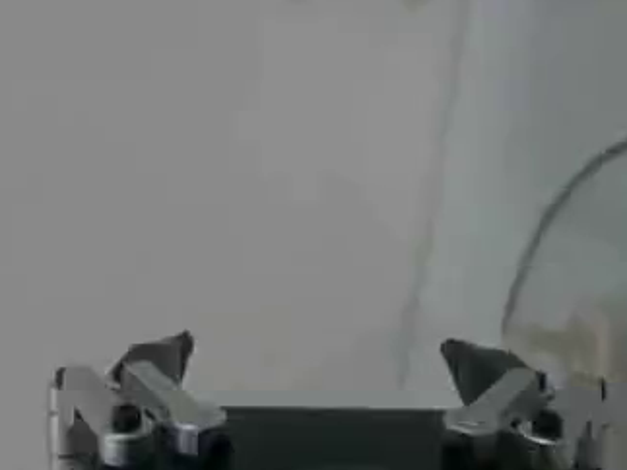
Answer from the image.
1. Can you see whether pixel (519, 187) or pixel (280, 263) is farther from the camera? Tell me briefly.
Pixel (280, 263) is the farther one.
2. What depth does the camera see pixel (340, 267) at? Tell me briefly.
Maybe 66.6 centimetres.
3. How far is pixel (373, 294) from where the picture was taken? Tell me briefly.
The camera is 67.5 centimetres from pixel (373, 294).
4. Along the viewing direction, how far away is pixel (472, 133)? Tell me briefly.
Roughly 56.8 centimetres.
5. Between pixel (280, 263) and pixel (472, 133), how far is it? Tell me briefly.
Roughly 23.0 centimetres.
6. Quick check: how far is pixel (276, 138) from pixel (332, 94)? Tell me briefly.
Roughly 7.1 centimetres in a straight line.
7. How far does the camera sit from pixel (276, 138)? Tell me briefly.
I'd say 63.2 centimetres.
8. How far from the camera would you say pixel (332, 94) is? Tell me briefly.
62.7 centimetres or so.
